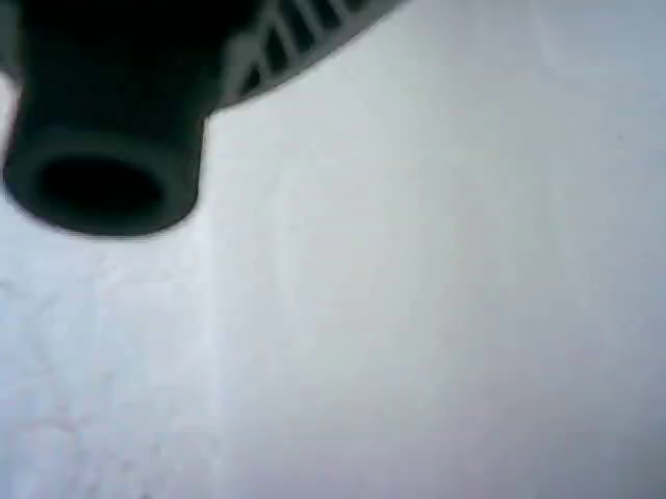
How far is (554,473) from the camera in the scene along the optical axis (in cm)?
26.5

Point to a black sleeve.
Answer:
[104, 165]

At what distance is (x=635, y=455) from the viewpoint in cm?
25.8

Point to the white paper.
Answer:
(436, 312)

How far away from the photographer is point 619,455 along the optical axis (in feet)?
0.85

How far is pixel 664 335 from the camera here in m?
0.24
